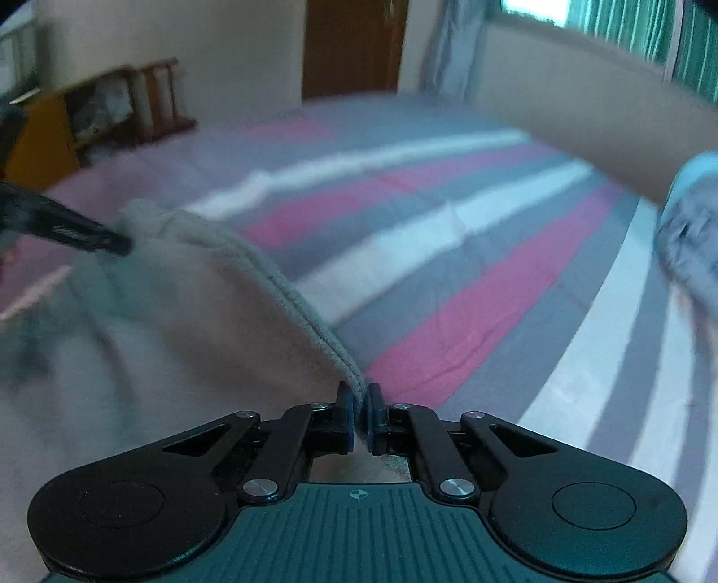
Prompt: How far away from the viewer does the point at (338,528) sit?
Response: ~48 millimetres

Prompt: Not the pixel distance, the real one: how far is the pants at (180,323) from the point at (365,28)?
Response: ~1896 millimetres

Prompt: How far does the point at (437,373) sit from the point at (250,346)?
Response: ~117 millimetres

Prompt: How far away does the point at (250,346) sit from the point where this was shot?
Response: ~186 millimetres

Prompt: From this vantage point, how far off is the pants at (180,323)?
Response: ~193 millimetres

